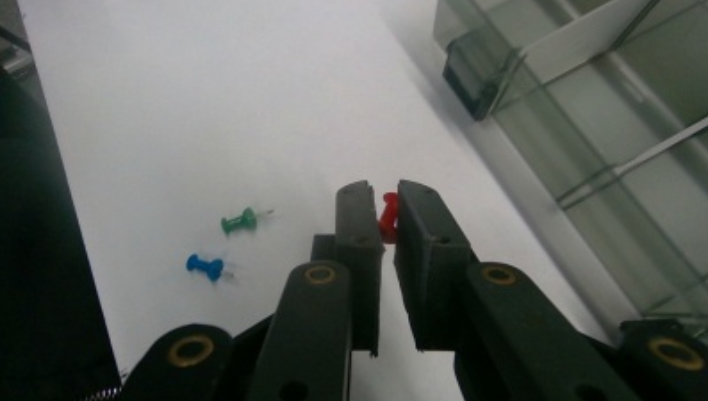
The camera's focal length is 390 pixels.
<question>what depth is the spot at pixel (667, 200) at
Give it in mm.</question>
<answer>153 mm</answer>
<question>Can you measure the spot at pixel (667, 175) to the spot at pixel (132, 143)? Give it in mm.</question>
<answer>231 mm</answer>
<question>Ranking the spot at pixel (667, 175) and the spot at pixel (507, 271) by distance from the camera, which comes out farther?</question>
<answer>the spot at pixel (667, 175)</answer>
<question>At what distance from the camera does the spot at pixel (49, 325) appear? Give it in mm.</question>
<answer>174 mm</answer>
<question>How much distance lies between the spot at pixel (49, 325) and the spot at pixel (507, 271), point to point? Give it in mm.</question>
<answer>201 mm</answer>
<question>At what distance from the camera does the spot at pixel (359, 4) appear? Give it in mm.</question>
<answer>191 mm</answer>
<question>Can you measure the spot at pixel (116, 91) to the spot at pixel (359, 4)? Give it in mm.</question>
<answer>128 mm</answer>
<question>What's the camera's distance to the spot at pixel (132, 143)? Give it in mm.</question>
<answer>180 mm</answer>
